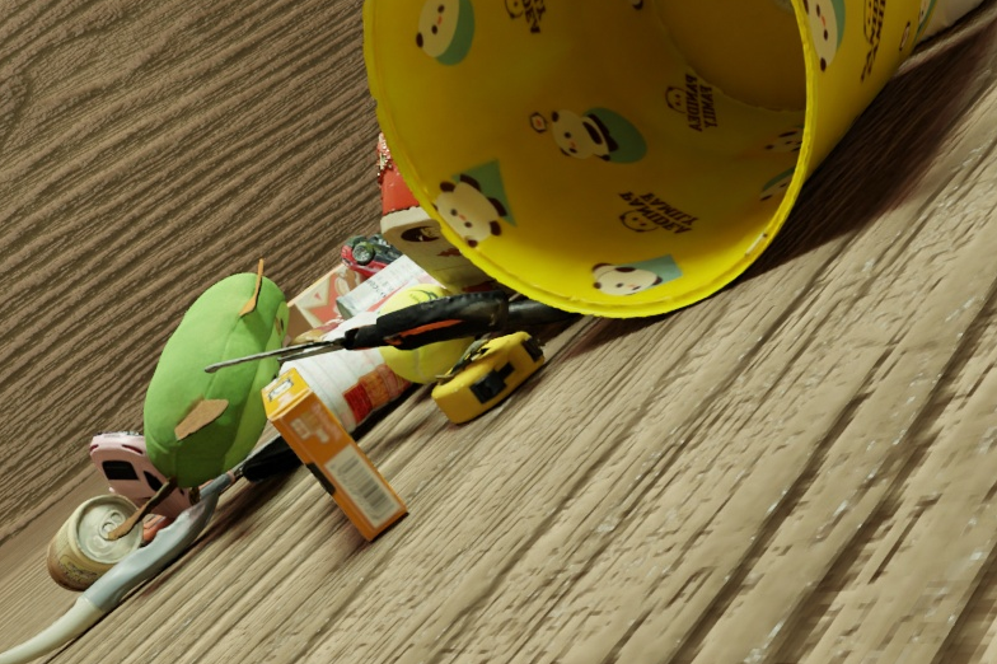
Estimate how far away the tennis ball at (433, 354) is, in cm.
76.7
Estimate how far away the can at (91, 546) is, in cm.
95.0
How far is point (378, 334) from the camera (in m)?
0.666
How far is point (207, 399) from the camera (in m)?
0.814
